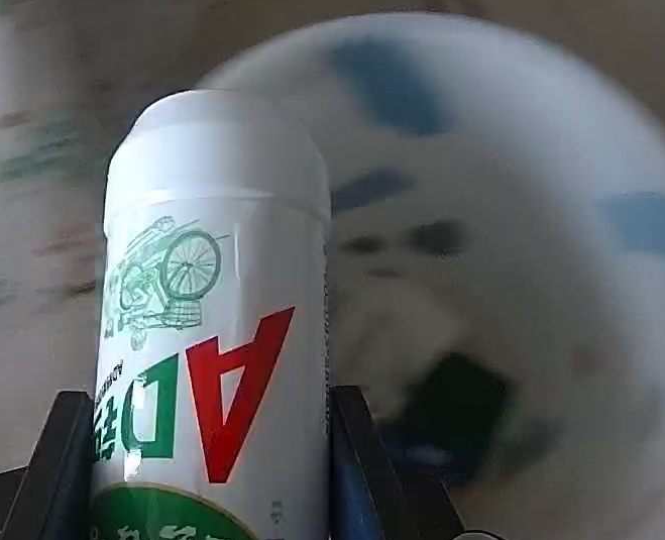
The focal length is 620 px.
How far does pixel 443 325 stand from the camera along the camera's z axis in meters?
0.299

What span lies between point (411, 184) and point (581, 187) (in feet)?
0.232

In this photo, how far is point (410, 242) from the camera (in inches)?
11.73

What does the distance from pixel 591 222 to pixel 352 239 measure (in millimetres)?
102

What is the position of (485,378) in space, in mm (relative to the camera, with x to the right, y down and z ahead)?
(68, 48, 298)

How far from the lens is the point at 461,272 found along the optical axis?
0.982 ft

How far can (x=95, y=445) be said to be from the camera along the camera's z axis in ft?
0.332

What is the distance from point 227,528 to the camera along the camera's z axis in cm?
9.3

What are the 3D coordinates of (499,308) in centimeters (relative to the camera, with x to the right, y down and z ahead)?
(7.4, 1.8, 30.1)

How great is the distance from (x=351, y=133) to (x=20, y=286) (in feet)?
0.426

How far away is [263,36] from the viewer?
568 mm

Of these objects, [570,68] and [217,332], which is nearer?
[217,332]

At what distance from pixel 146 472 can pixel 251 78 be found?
13.7 centimetres

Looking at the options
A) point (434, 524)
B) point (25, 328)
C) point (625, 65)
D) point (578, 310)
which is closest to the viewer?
point (434, 524)

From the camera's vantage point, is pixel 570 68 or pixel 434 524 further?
pixel 570 68

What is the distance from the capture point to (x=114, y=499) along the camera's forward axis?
9.5 centimetres

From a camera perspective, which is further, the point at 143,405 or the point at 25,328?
the point at 25,328

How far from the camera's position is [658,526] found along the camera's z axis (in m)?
0.168

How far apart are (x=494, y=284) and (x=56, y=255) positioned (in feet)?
0.619

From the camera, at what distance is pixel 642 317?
234 millimetres

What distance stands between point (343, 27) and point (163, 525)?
165mm

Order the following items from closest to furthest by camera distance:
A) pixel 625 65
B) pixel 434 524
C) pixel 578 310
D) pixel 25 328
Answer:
pixel 434 524 → pixel 25 328 → pixel 578 310 → pixel 625 65

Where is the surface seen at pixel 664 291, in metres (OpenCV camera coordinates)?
(0.114, 0.009, 0.219)
